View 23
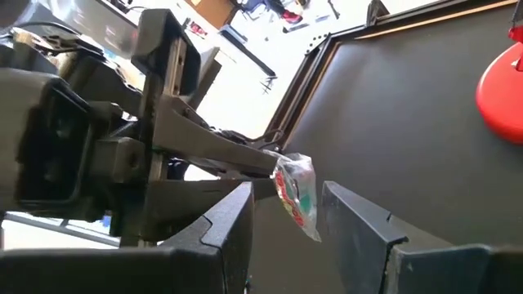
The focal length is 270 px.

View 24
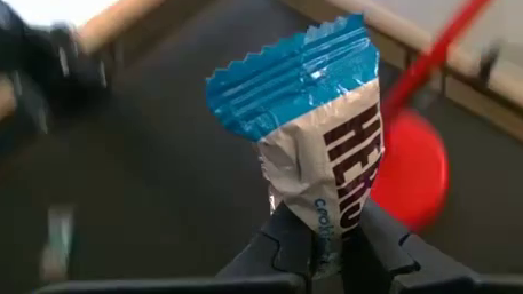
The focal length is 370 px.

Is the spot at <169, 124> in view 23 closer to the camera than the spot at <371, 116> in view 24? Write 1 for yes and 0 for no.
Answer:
0
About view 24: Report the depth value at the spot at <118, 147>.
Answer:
Roughly 21.5 inches.
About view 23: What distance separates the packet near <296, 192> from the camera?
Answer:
Roughly 4.9 inches.
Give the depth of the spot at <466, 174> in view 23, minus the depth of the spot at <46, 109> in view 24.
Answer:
-10.9 inches.
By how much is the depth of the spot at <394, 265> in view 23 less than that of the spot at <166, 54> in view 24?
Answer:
22.0 inches.
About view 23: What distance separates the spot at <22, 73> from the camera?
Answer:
Roughly 3.7 inches.
